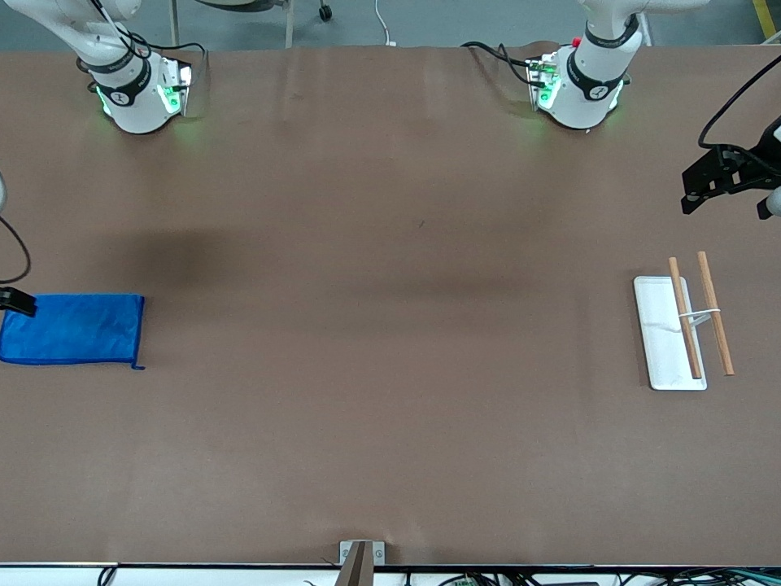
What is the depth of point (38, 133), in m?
1.313
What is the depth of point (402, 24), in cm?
250.3
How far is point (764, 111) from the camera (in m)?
1.300
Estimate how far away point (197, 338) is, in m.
1.122
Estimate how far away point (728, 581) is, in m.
0.946
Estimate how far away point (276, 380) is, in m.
1.085
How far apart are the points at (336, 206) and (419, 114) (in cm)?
31.6
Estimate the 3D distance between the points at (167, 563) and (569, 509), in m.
0.753
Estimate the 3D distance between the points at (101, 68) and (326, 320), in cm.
71.2
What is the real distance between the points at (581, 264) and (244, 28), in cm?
206.7
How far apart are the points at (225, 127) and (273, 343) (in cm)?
56.9
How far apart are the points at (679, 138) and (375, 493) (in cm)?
108.8
